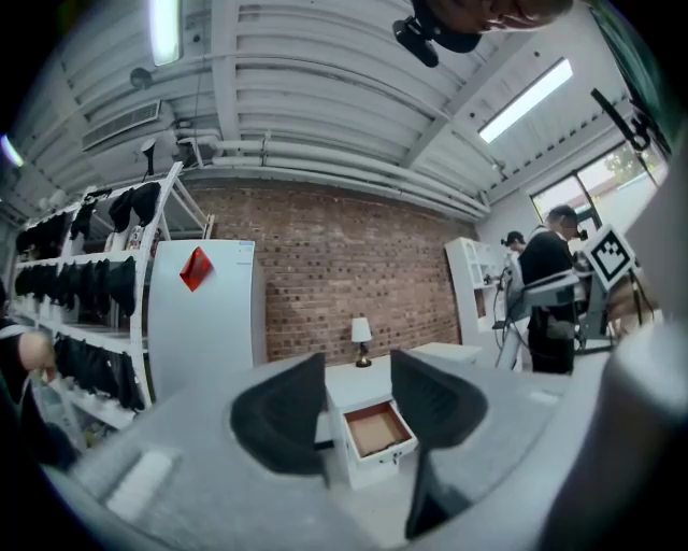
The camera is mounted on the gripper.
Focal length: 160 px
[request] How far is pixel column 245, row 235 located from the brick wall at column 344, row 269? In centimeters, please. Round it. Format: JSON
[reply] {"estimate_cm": 98}
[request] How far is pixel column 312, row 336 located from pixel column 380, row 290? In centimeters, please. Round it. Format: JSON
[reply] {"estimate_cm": 79}
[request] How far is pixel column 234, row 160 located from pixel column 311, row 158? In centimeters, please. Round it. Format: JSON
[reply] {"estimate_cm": 79}
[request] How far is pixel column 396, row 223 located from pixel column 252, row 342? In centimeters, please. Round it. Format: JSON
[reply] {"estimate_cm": 194}
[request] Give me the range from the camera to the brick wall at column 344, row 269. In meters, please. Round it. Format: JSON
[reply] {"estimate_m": 1.57}
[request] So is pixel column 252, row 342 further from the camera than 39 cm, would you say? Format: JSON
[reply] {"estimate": true}
